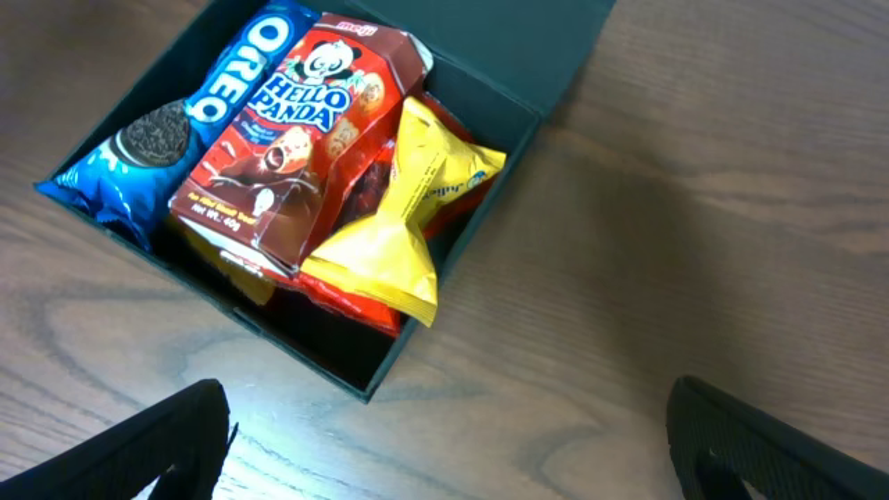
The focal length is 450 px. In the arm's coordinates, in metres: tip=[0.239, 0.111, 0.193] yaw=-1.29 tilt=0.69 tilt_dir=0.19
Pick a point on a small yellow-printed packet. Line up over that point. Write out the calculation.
Small yellow-printed packet: at (371, 259)
Going straight down, the gripper lands at: (415, 382)
Offset right in the image ≈ -0.025 m
Offset up in the image ≈ 0.058 m
Image right, in the arm's axes = (cos(yaw), sin(yaw)) = (cos(-1.29), sin(-1.29)) = (0.277, -0.961)
Image up, in the arm's axes = (-sin(yaw), cos(yaw)) = (0.961, 0.277)
Move = offset right · image right + offset up · image up = -0.025 · (0.277, -0.961) + 0.058 · (0.961, 0.277) = (0.049, 0.040) m
New position = tip + move = (0.239, 0.111) + (0.049, 0.040) = (0.288, 0.151) m
Distance to move = √(0.049² + 0.040²) = 0.063 m
Lined up before the move (within 0.02 m)? 0.063 ≥ 0.02, so no
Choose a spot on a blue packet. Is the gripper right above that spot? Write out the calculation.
Blue packet: at (121, 181)
Going straight down, the gripper lands at: (415, 382)
Offset right in the image ≈ -0.144 m
Offset up in the image ≈ 0.093 m
Image right, in the arm's axes = (cos(yaw), sin(yaw)) = (cos(-1.29), sin(-1.29)) = (0.277, -0.961)
Image up, in the arm's axes = (-sin(yaw), cos(yaw)) = (0.961, 0.277)
Move = offset right · image right + offset up · image up = -0.144 · (0.277, -0.961) + 0.093 · (0.961, 0.277) = (0.049, 0.164) m
New position = tip + move = (0.239, 0.111) + (0.049, 0.164) = (0.288, 0.275) m
Distance to move = √(0.049² + 0.164²) = 0.171 m
Lined up (within 0.02 m)? 0.171 ≥ 0.02, so no
